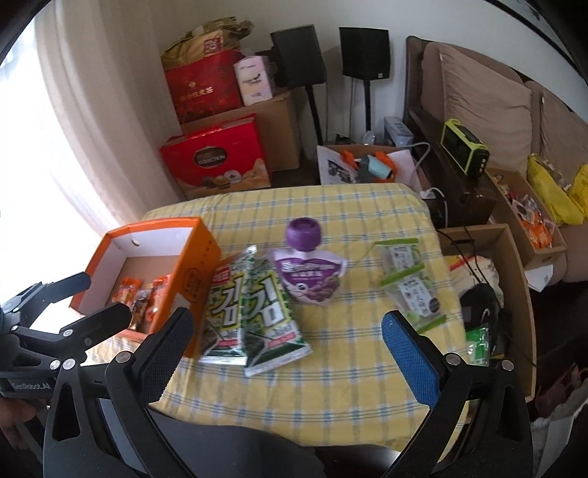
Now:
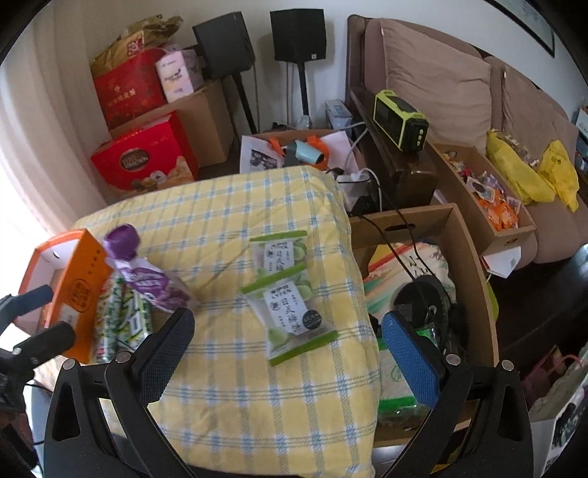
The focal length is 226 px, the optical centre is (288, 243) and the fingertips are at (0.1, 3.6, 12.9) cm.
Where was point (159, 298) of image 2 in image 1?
[312, 288]
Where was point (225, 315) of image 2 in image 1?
[361, 304]
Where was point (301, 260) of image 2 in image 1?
[418, 261]
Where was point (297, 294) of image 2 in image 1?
[423, 286]
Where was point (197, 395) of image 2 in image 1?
[339, 375]
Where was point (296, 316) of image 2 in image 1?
[424, 302]
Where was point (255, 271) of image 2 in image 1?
[385, 268]
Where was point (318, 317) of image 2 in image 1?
[437, 304]
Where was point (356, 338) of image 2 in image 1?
[458, 320]
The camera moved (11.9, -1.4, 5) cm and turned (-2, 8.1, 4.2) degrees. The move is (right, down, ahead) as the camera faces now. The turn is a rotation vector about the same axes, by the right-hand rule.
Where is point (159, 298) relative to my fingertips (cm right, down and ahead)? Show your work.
Same point in image 1: (312, 288)
Lens distortion: too large to triangulate
Depth by eye ≈ 18.8 cm
Right of the camera ≈ -12.4 cm
Down from the camera ≈ 5.3 cm
From the fingertips = (right, down, depth) - fingertips = (-12.4, 5.3, 18.8) - (0.1, 3.6, 12.9) = (-12.5, 1.7, 5.9) cm
Between the fingers? no
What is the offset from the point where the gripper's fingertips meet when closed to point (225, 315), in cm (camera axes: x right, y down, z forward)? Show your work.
Same point in image 1: (361, 304)
Lens distortion: too large to triangulate
Depth by eye ≈ 21.6 cm
Right of the camera ≈ -6.4 cm
Down from the camera ≈ 7.3 cm
From the fingertips = (right, down, depth) - fingertips = (-6.4, 7.3, 21.6) - (0.1, 3.6, 12.9) = (-6.5, 3.7, 8.7) cm
Between the fingers? no
